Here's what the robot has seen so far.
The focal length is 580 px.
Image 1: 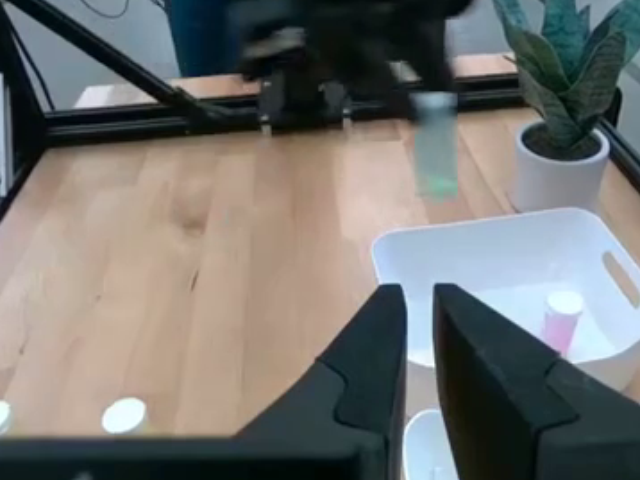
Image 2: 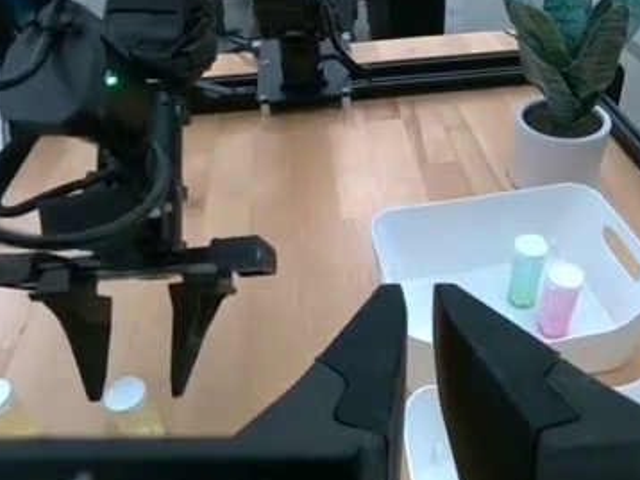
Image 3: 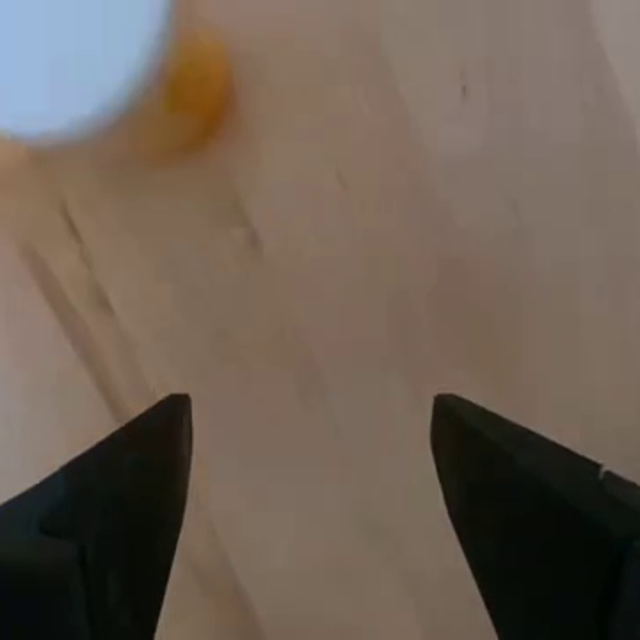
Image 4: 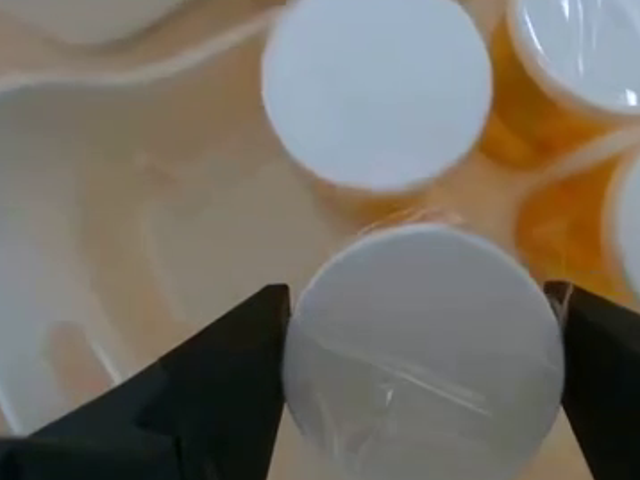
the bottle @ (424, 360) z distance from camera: 8.5cm.
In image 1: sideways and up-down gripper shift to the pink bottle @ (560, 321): Right by 13.2cm and down by 17.4cm.
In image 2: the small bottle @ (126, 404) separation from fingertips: 31.6cm.
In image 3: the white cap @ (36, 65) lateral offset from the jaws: Left by 4.5cm.
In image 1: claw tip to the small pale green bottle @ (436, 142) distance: 25.5cm.
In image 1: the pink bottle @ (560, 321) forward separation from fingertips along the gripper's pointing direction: 27.9cm.
